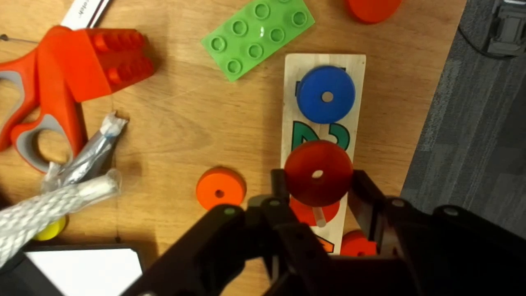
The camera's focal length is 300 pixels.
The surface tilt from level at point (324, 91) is 2°.
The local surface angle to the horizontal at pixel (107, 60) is 88°.
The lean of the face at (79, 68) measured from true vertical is 89°.
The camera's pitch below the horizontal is 69°.
